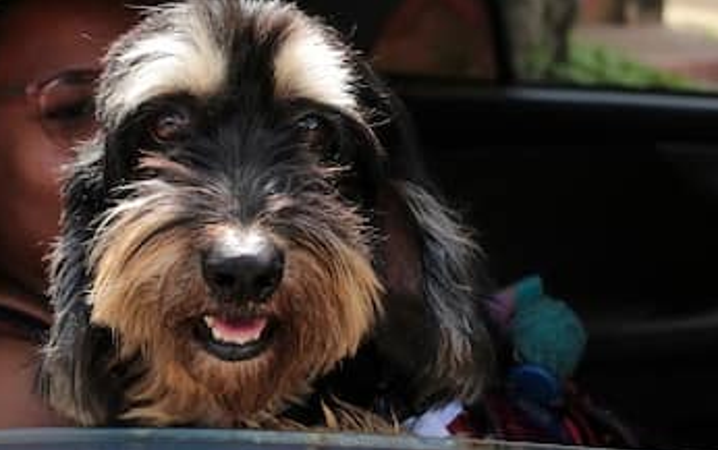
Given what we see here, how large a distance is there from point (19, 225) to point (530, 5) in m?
6.57

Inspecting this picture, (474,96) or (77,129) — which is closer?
(77,129)

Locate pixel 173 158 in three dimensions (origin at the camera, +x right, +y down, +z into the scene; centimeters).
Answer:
(-24, -9, 213)

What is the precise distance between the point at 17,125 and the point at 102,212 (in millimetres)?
358

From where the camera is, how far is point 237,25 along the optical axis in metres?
2.16

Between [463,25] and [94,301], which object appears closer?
[94,301]

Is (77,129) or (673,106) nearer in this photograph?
(77,129)

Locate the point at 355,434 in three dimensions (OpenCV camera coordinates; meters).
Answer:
(0.00, 0.23, 1.81)

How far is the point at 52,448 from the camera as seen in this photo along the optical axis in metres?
1.82

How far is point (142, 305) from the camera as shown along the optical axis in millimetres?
2058

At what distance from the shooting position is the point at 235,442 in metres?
1.78

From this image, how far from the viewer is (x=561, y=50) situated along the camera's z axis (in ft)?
30.2

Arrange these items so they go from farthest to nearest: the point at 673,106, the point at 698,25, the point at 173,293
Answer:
the point at 698,25
the point at 673,106
the point at 173,293

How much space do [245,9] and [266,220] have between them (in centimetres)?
33

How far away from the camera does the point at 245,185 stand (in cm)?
207

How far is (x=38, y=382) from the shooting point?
217cm

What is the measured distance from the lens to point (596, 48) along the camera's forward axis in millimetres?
10707

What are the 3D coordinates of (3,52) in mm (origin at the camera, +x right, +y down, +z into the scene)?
(-527, -255, 2421)

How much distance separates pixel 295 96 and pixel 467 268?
1.16 feet

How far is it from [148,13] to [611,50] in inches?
362

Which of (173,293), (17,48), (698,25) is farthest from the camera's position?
(698,25)

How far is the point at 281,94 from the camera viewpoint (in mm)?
2158

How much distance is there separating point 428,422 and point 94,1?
2.57 ft
